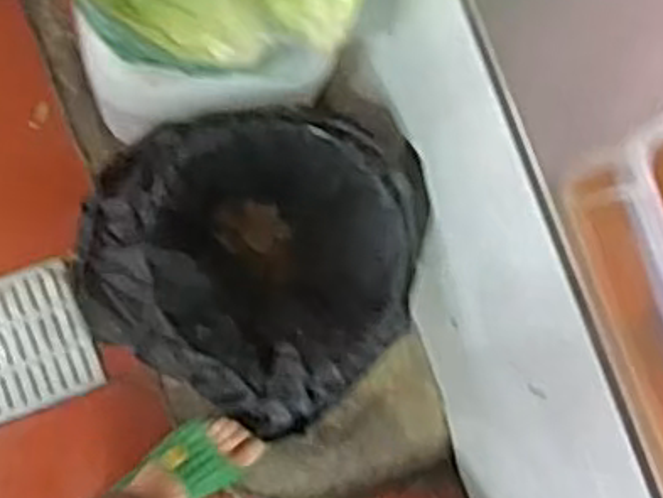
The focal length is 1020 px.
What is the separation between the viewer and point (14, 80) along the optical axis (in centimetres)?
157.9

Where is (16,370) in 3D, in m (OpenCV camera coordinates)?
(-0.479, 0.184, 1.558)

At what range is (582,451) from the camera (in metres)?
1.031

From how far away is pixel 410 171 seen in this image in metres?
1.230

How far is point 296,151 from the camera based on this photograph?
1218 mm

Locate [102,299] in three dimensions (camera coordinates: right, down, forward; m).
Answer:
(-0.267, 0.059, 1.192)

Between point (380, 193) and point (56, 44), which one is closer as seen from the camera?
point (380, 193)

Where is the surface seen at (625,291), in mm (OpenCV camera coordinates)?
(244, 35, 843)

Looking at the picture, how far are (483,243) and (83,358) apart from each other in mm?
725

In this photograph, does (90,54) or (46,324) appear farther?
(46,324)

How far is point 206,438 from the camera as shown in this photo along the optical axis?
1462 millimetres

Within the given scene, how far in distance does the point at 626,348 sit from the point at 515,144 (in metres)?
0.199

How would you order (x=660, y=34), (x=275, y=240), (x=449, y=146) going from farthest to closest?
(x=275, y=240) → (x=449, y=146) → (x=660, y=34)

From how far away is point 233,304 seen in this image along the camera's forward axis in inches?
53.12

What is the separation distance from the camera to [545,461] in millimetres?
1179

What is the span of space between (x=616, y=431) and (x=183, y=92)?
2.001 feet

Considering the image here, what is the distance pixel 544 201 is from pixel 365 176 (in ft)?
1.160

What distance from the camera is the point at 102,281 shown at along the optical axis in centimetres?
118.0

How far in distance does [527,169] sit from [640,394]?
21.5cm

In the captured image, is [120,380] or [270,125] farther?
[120,380]

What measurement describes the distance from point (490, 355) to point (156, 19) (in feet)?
1.849

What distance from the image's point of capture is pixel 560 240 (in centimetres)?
88.4

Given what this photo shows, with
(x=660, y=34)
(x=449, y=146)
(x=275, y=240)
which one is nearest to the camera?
(x=660, y=34)
